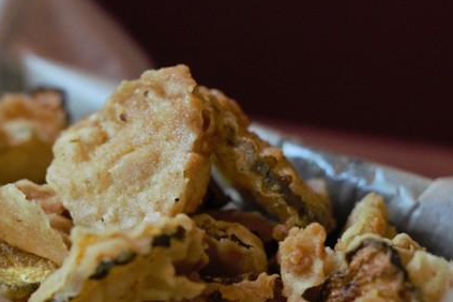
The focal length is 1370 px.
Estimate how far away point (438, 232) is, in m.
0.41
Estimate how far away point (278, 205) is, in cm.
38.5
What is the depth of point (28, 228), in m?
0.36
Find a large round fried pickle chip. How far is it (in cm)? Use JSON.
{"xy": [137, 153], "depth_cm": 37.5}
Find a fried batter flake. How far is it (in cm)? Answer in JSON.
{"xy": [121, 272], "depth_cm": 32.3}
